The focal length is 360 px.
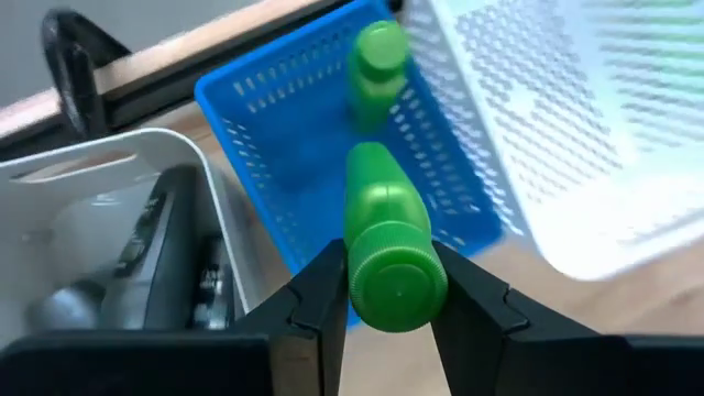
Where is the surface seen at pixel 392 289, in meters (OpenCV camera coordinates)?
(0.008, 0.019, 0.077)

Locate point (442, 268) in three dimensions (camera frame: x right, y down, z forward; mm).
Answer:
(20, 15, 79)

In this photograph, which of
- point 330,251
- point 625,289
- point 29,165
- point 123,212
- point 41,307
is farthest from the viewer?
point 625,289

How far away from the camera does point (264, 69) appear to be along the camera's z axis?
0.201 meters

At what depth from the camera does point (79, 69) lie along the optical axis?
0.210 m

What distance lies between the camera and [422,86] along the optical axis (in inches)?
7.42

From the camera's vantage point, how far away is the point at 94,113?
0.699ft

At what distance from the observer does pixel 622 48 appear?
0.784 feet

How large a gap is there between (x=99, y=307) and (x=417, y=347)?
195 millimetres

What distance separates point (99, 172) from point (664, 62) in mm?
341

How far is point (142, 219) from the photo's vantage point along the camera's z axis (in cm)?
20.2

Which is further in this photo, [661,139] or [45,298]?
[661,139]

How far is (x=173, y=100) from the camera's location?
231 mm

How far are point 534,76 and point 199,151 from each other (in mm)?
229

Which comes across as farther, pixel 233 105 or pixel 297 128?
pixel 297 128

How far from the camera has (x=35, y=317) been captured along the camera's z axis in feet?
0.642

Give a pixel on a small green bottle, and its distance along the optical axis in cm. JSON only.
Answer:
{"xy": [380, 209], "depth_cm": 9.6}

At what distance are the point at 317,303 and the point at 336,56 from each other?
7.61 inches
